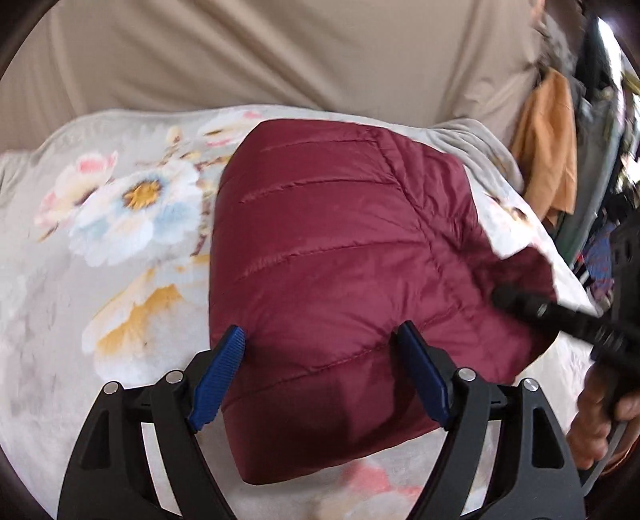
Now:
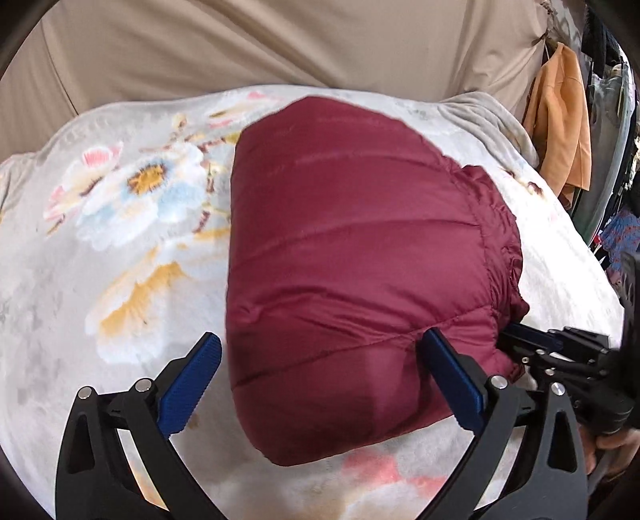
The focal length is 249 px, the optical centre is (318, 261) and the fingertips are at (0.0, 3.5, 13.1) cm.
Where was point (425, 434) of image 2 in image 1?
[413, 448]
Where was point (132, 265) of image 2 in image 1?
[128, 284]
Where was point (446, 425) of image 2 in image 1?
[432, 439]
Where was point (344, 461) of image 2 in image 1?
[341, 474]
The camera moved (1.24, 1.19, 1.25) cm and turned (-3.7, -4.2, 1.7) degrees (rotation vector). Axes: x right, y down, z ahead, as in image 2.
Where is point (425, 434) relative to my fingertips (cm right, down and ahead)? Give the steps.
Same point in image 1: (413, 448)
Lens distortion: too large to triangulate
Depth ≈ 12.5 cm
Right of the camera ≈ 7.2 cm
Down from the camera ≈ 11.6 cm
Offset = (right, down, depth) − fingertips = (7.2, 11.6, 12.5) − (0.0, 3.5, 13.1) = (7.2, 8.1, -0.6) cm
Between the fingers? no
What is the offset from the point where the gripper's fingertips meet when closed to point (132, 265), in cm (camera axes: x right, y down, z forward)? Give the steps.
Same point in image 1: (128, 284)
Lens distortion: large, but it has little effect on this depth
Corrected for the turn = (128, 284) rotated by (3.7, 4.2, -1.7) degrees = (157, 272)
Disparity in x = 157 − 132 = 25 px
Pixels from centre = 157 − 318 = -161 px
Depth = (focal length × move right − pixels from centre × move ahead) / disparity = (249 × 1.24 − (-161) × 1.25) / 25 = (308.76 − (-201.25)) / 25 = 510.01 / 25 = 20.4 cm
Right of the camera ≈ -19.3 cm
Down from the camera ≈ 0.4 cm
Offset = (right, down, depth) − fingertips = (-19.3, 0.4, 20.4) − (0.0, 3.5, 13.1) = (-19.3, -3.1, 7.3) cm
Between the fingers? no
